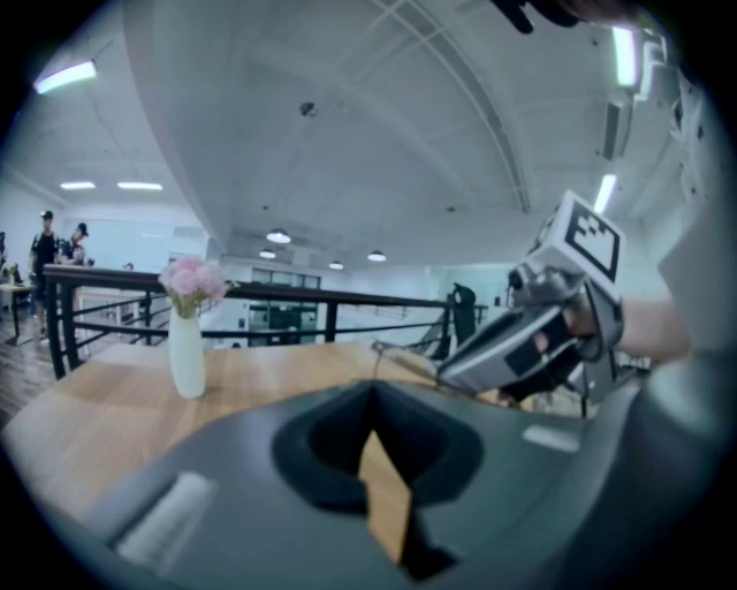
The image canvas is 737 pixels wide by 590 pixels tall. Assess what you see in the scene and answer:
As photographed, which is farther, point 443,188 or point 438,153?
point 443,188

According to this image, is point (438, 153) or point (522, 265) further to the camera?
point (438, 153)

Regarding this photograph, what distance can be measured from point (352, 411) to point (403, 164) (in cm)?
362.3

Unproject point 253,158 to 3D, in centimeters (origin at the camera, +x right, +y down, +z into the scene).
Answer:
(-205.2, -240.2, 221.0)

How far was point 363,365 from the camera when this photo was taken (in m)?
0.58

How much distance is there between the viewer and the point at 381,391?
0.10m

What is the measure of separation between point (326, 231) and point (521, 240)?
530.2cm

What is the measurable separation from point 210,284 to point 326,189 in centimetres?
388.1

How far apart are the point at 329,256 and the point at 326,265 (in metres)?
0.39

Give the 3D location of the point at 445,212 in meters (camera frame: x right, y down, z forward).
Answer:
(1.928, -2.164, 4.072)

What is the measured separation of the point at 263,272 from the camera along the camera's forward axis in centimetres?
537.3

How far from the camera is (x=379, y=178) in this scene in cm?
305.5

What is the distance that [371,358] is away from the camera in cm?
65.6

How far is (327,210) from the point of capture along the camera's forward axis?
406.5 cm

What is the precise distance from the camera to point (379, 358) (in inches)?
26.07

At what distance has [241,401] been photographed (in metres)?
0.28

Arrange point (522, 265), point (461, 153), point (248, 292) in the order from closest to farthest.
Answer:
point (522, 265) → point (248, 292) → point (461, 153)
